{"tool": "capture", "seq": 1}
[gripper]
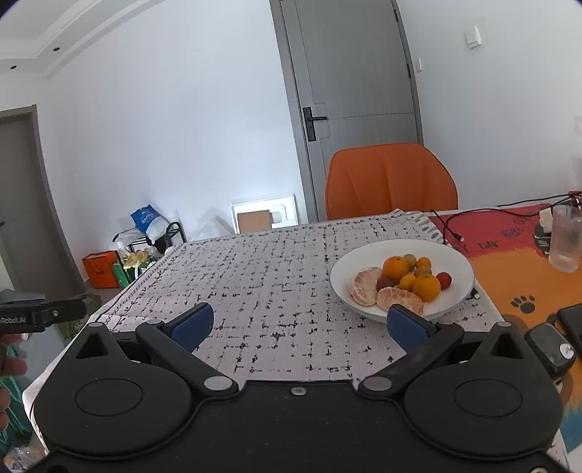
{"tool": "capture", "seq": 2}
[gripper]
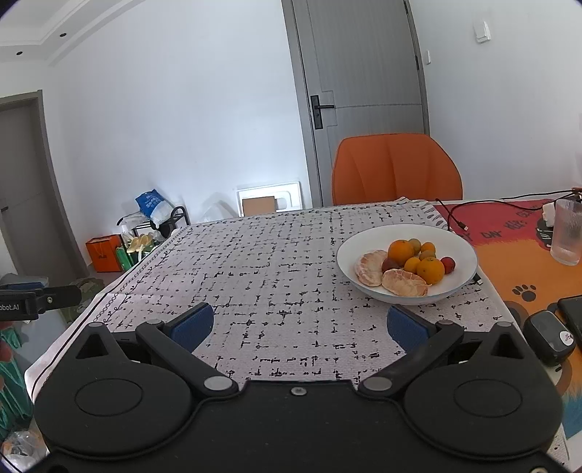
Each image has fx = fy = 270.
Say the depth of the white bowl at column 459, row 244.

around 36.4 cm

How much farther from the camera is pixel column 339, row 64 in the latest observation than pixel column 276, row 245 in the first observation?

91.2 cm

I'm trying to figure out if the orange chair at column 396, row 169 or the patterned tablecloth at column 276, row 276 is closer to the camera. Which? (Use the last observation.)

the patterned tablecloth

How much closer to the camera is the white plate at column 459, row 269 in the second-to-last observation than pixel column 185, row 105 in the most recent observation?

136.4 cm

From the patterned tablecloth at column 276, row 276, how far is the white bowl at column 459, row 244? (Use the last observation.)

around 29.1 cm

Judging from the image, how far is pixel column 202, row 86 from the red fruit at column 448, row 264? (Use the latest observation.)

around 194.7 cm

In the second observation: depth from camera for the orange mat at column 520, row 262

around 34.8 cm

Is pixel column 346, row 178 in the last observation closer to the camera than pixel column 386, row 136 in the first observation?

yes

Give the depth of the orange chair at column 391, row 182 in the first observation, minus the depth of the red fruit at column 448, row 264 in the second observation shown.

56.9 cm

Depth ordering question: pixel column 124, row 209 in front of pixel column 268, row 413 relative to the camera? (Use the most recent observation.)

no

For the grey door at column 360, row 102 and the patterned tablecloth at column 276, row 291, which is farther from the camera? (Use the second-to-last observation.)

the grey door

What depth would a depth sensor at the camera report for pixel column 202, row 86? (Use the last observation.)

around 163.9 cm

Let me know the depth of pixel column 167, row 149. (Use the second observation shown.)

around 185.5 cm

